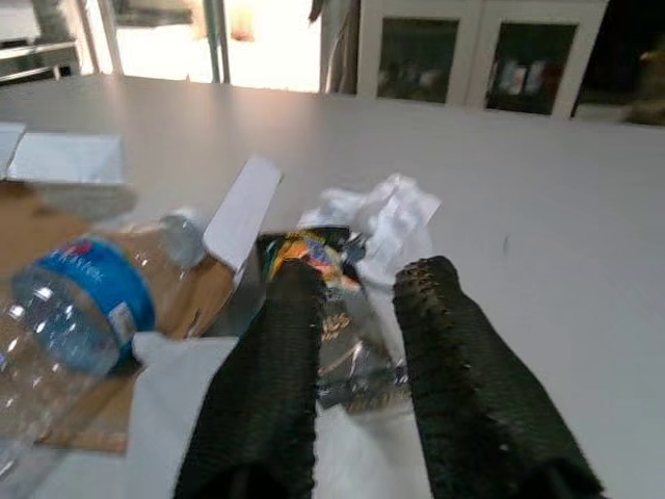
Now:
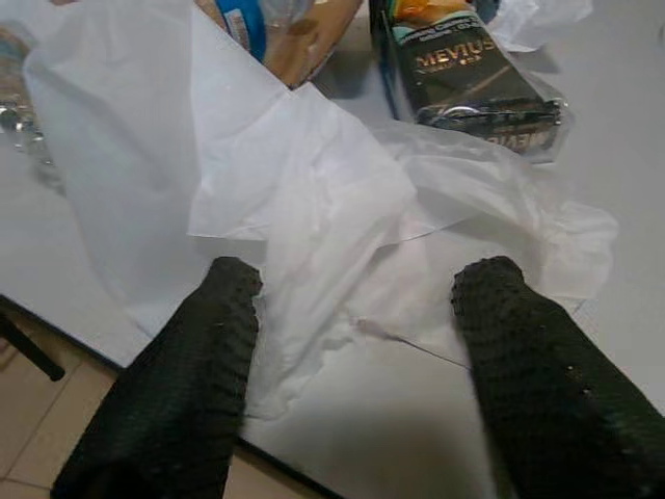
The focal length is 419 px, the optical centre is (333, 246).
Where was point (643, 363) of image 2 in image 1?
out of view
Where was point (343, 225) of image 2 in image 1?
out of view
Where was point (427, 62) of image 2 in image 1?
hidden
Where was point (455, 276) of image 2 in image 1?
out of view
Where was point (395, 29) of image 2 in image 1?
hidden
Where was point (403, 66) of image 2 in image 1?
hidden
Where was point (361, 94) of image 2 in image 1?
hidden
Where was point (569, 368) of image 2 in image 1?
on the gripper
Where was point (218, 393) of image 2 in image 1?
on the gripper
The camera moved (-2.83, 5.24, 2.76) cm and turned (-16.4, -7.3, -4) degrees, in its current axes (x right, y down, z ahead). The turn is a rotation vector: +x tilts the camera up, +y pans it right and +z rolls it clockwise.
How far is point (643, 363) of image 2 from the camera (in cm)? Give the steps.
Match in image 1: out of view, so can't triangulate
Depth ≈ 9.6 cm
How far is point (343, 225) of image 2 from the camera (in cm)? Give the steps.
Match in image 1: out of view, so can't triangulate
Depth ≈ 9.9 cm
